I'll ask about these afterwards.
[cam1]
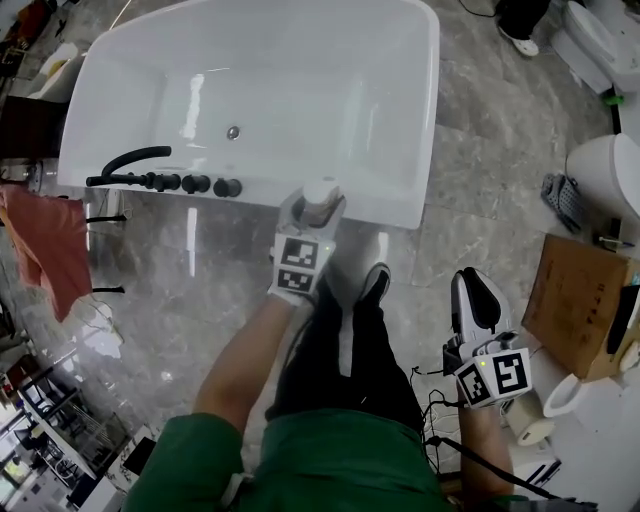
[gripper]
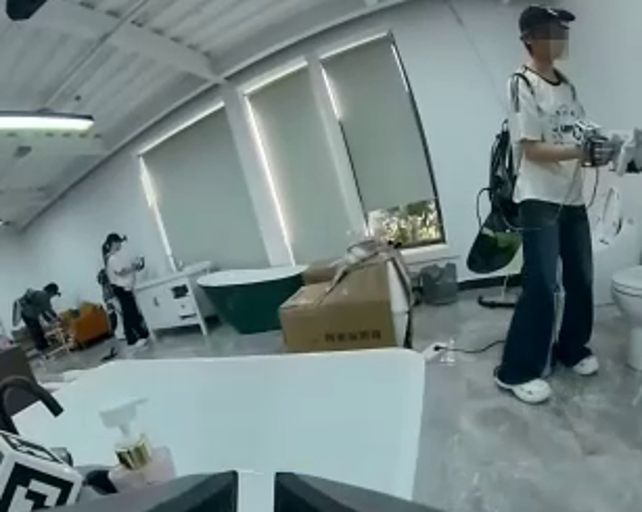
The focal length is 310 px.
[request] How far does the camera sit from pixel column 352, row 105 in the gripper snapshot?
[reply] 3.18 metres
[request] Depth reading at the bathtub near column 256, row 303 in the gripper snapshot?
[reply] 2.98 metres
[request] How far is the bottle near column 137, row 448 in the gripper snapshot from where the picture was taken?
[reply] 0.22 metres
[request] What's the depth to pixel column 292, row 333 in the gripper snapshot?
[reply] 2.02 metres
